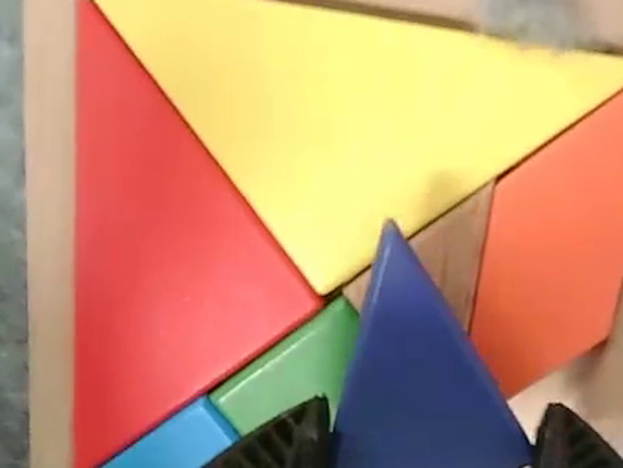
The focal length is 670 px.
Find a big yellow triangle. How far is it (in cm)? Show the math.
Location: (335, 133)
Edge pixels: (319, 291), (364, 15)
Apparent size = sqrt((364 - 319)^2 + (291 - 15)^2) = 280 px
Actual size ≈ 4.7 cm
Distance = focal length * actual size / apparent size = 670 * 4.7 / 280 = 11.2 cm
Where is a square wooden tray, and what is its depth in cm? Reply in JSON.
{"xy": [47, 253], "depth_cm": 12.8}
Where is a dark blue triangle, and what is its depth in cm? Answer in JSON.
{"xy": [408, 388], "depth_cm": 11.0}
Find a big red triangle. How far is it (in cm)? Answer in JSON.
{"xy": [162, 284], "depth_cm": 12.7}
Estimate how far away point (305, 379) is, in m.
0.129
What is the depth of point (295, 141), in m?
0.117
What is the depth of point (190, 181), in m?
0.120
